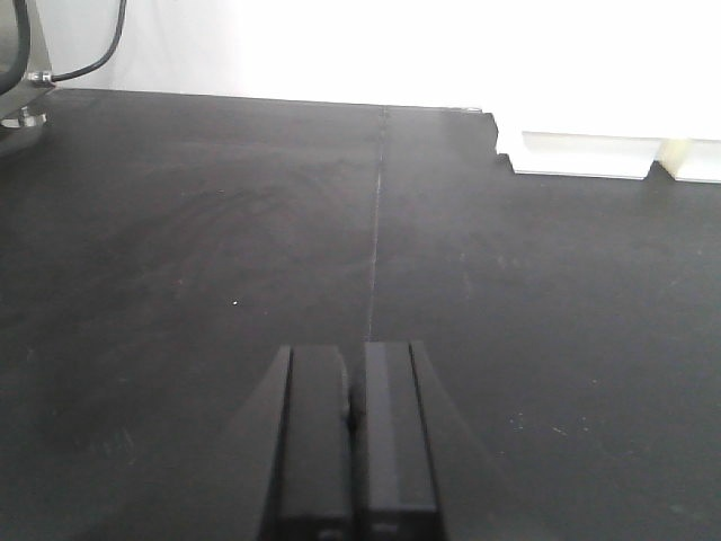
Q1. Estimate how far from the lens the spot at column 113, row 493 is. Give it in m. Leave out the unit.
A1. 0.260

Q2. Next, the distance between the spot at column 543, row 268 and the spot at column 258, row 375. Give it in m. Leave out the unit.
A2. 0.233

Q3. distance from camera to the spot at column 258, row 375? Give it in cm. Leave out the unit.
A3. 32.5

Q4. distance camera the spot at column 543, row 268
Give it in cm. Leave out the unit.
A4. 42.7

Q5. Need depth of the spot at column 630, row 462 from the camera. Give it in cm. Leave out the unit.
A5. 28.2

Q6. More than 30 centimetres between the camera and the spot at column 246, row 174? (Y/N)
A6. Y

